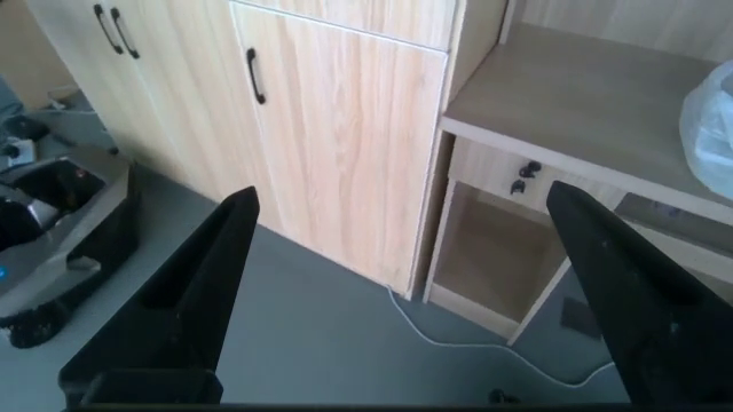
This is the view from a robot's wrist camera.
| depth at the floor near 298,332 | 0.959 m |
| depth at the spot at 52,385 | 0.866 m |
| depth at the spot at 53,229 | 0.924 m |
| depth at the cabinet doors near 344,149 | 0.733 m |
